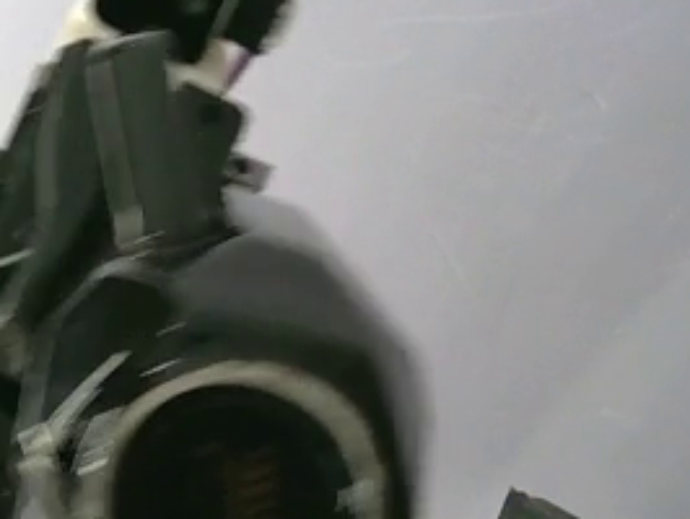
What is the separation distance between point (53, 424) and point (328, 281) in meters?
0.056

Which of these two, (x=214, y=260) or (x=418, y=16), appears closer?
(x=214, y=260)

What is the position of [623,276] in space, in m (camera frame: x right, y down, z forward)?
(0.188, 0.014, 0.726)

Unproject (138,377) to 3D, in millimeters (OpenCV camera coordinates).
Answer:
(-32, 18, 155)

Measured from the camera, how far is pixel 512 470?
78.7 cm

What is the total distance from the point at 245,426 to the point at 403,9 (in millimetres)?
556

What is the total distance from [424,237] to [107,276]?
55.4 centimetres

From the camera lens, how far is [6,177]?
31.3 cm

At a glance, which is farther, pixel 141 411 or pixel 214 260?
pixel 214 260

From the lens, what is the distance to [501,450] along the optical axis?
78.2 cm

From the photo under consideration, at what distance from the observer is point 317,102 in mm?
707

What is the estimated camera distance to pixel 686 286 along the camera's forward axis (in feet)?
2.374

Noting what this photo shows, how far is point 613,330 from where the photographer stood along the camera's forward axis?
74.0 cm

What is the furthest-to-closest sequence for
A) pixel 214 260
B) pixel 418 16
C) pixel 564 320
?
pixel 564 320 → pixel 418 16 → pixel 214 260

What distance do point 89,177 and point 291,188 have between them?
47.7 centimetres

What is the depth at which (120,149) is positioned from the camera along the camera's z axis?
7.89 inches

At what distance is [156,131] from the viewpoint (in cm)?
20.2

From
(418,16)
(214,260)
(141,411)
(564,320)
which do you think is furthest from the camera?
(564,320)

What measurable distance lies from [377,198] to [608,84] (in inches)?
6.40

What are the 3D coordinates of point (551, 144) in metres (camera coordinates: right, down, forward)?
(0.132, -0.073, 0.701)

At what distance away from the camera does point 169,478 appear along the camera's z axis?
159 mm

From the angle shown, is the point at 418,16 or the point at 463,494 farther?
the point at 463,494
